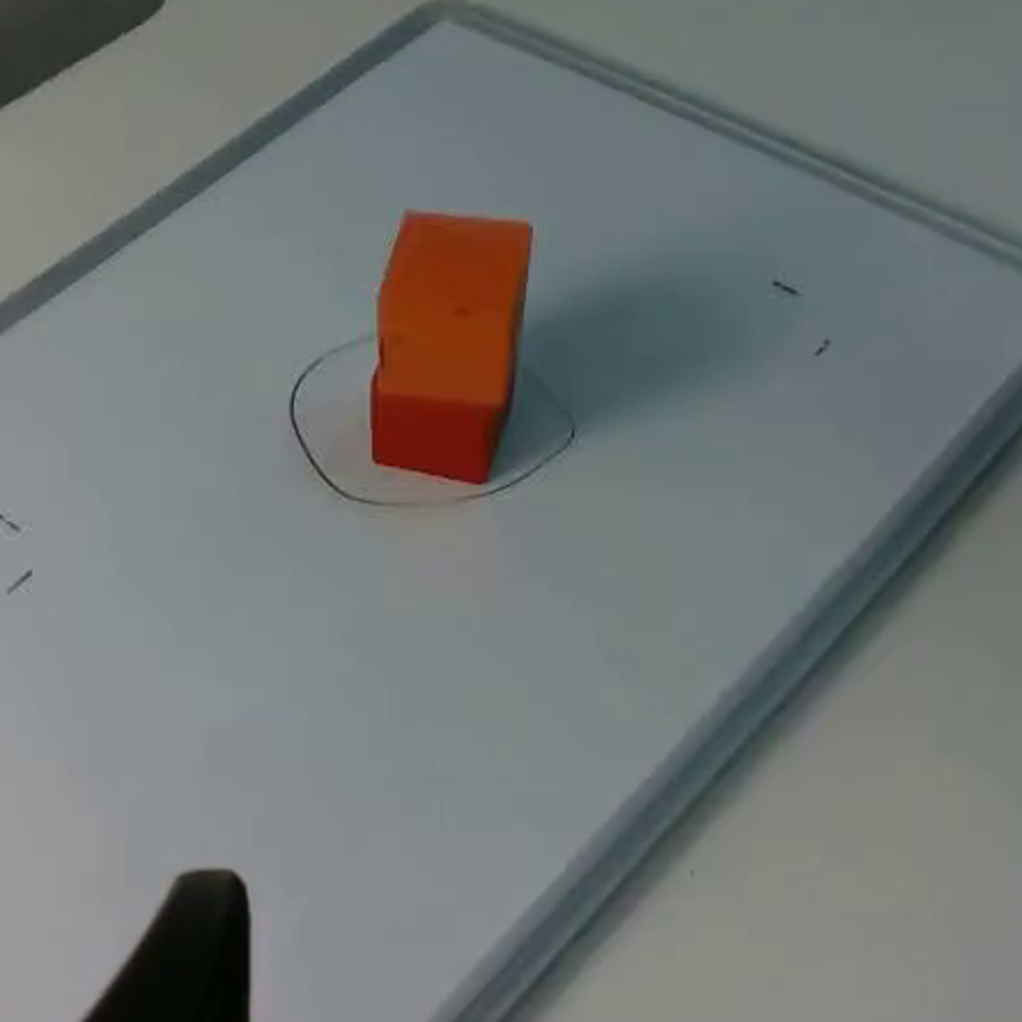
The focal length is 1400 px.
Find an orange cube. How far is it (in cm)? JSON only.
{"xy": [453, 288], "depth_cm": 51.2}
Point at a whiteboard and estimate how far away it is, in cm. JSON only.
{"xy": [56, 644], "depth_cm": 55.7}
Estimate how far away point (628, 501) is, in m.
0.579
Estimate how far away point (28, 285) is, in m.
0.689
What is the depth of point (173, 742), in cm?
52.6
